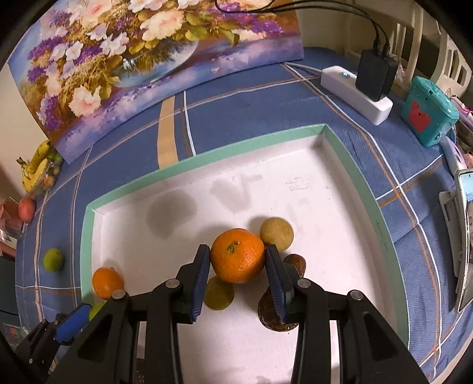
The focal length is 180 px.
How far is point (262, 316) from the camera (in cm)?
10.3
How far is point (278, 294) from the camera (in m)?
0.08
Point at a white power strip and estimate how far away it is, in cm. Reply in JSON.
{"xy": [355, 94], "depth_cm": 17.3}
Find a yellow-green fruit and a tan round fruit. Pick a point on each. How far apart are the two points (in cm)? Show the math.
Yellow-green fruit: pixel (219, 295), depth ≈ 11.7 cm
Tan round fruit: pixel (276, 235), depth ≈ 12.3 cm
Gap across the image ≈ 5.9 cm
Depth gap = 12.3 - 11.7 = 0.6 cm
Distance = √(gap across the image² + depth gap²) = √(5.9² + 0.6²) = 5.9 cm
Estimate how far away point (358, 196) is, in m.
0.13
